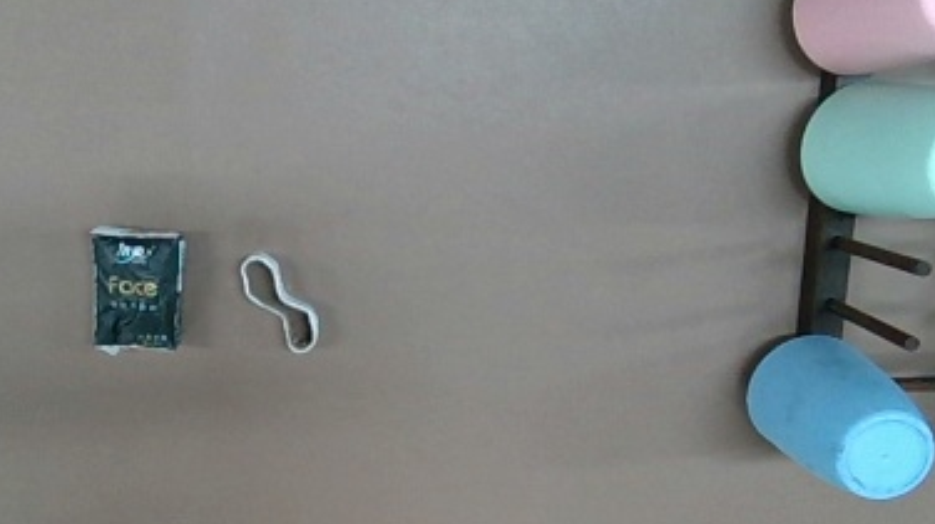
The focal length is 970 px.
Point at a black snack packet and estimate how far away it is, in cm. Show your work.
Pixel: (135, 291)
Edge pixels: (138, 232), (138, 346)
Span in pixels = 346 - 232 = 114 px
Physical span ≈ 7.1 cm
Depth = focal length * physical span / span in pixels = 970 * 7.1 / 114 = 60.4 cm
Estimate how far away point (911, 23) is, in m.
0.466
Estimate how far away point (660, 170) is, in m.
0.590
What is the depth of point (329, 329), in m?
0.625
